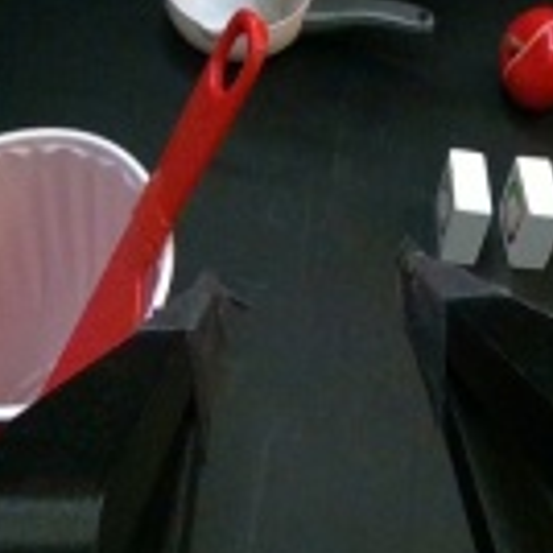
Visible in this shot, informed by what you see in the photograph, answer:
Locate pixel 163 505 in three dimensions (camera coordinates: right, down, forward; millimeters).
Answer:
(-17, 25, 100)

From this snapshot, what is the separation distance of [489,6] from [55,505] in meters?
0.548

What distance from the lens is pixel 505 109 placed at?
0.472m

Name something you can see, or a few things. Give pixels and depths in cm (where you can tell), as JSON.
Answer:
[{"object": "red pepper", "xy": [538, 55], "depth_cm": 43.9}, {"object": "red spoon", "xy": [204, 121]}]

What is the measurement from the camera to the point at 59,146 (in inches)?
9.83

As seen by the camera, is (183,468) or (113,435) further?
(183,468)

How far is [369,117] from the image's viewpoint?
0.462 m

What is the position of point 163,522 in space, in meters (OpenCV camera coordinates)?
(-0.017, 0.027, 0.098)

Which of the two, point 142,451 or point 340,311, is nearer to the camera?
point 142,451

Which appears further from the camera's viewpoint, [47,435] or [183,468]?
[183,468]

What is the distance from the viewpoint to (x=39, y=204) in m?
0.260

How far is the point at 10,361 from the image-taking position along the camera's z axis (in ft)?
0.925

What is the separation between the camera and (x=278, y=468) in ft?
1.081

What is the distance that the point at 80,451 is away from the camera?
76mm

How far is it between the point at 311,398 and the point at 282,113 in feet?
0.576

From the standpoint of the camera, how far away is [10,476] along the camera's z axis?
7.3 centimetres

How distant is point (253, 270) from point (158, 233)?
193 mm

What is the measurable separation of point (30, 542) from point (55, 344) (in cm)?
23.8
